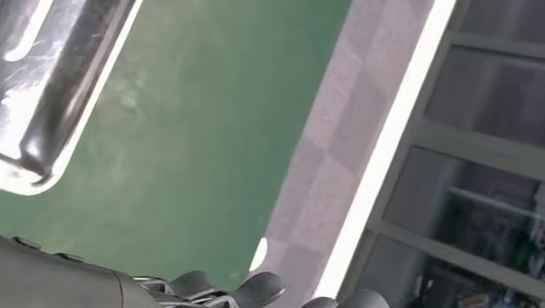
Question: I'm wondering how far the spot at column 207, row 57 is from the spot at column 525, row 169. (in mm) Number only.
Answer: 2430

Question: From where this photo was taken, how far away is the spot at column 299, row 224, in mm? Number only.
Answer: 2324

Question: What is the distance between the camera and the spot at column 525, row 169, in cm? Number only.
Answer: 249.1

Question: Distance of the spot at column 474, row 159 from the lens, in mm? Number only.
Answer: 2610

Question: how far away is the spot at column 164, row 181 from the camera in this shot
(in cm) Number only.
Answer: 50.0

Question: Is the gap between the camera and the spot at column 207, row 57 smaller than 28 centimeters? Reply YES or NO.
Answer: NO.

